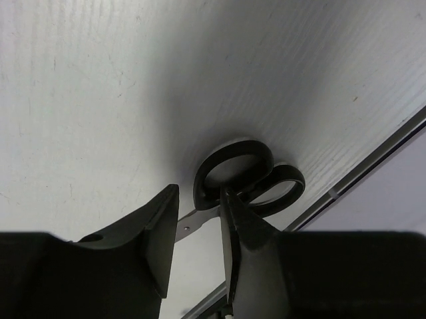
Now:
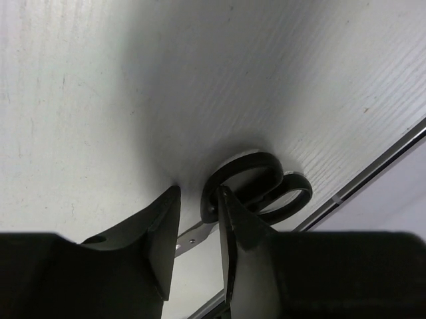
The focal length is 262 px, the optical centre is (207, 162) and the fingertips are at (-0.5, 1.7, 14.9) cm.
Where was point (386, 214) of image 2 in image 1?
[385, 212]
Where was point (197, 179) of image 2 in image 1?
[189, 164]
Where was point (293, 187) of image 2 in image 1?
[284, 178]
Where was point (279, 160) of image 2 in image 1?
[269, 149]
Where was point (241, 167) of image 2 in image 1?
[232, 154]
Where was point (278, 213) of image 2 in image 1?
[273, 205]
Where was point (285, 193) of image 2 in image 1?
[276, 184]
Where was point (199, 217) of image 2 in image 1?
[192, 204]
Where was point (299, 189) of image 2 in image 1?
[291, 180]
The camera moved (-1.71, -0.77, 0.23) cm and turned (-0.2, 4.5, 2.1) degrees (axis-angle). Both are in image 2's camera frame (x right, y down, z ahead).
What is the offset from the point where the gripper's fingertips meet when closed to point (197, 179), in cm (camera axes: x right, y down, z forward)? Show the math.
In image 1: (189, 164)
Lens distortion: small
Corrected for the turn = (189, 164) rotated by (0.2, -4.5, -2.1) degrees = (168, 164)
Parallax in x = 168 − 197 = -29 px
Pixels from centre = 168 − 207 = -39 px
Depth = (focal length × move right − pixels from centre × move ahead) / parallax = (262 × (-1.71) − (-39) × 0.23) / (-29) = (-448.02 − (-8.97)) / (-29) = -439.05 / (-29) = 15.1 cm
Right of the camera = (x − centre x) × depth / focal length = (197 − 207) × 15.1 / 262 = -0.6 cm
Down from the camera = (y − centre y) × depth / focal length = (179 − 162) × 15.1 / 262 = 1.0 cm
From the fingertips = (right, down, depth) − fingertips = (-0.6, 1.0, 15.1) − (-0.5, 1.7, 14.9) = (-0.1, -0.7, 0.2) cm
Between the fingers? maybe
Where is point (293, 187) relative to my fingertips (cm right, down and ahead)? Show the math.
In image 1: (284, 178)
Lens distortion: small
Corrected for the turn = (284, 178) rotated by (0.2, -4.5, -2.1) degrees = (263, 174)
Parallax in x = 263 − 293 = -30 px
Pixels from centre = 263 − 207 = 56 px
Depth = (focal length × move right − pixels from centre × move ahead) / parallax = (262 × (-1.71) − 56 × 0.23) / (-30) = (-448.02 − 12.88) / (-30) = -460.9 / (-30) = 15.4 cm
Right of the camera = (x − centre x) × depth / focal length = (293 − 207) × 15.4 / 262 = 5.1 cm
Down from the camera = (y − centre y) × depth / focal length = (187 − 162) × 15.4 / 262 = 1.5 cm
From the fingertips = (right, down, depth) − fingertips = (5.1, 1.5, 15.4) − (-0.5, 1.7, 14.9) = (5.6, -0.2, 0.5) cm
Between the fingers? no
